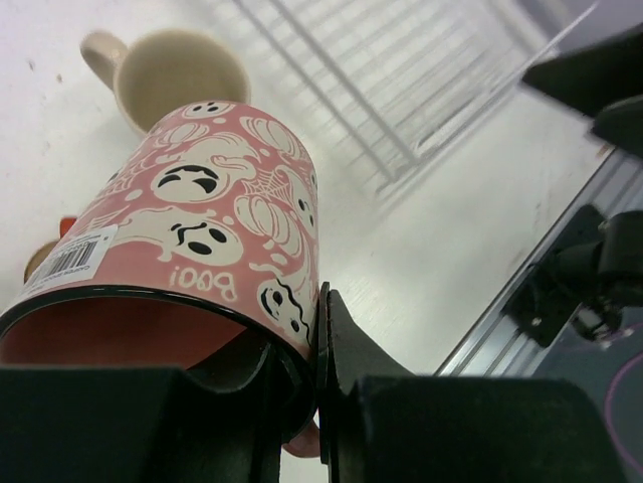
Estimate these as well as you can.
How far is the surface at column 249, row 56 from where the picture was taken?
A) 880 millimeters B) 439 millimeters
B
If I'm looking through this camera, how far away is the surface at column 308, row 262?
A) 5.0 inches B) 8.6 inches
A
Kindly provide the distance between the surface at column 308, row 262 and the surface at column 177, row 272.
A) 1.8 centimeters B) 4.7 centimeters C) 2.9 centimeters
B
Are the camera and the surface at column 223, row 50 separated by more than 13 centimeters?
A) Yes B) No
A
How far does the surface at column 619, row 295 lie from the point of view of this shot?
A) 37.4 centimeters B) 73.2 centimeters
A
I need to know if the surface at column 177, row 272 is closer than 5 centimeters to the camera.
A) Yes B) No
B
